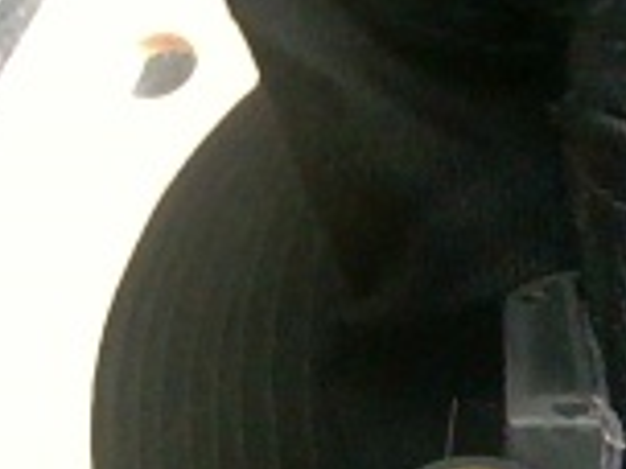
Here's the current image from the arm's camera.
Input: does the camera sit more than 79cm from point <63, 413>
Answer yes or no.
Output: no
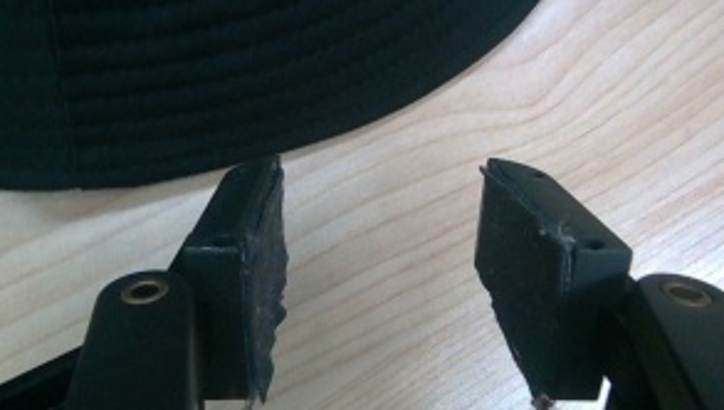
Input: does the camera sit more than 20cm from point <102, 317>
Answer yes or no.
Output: no
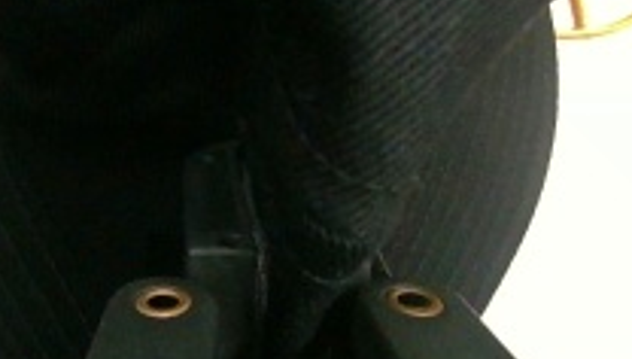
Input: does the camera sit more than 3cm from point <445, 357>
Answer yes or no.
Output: yes
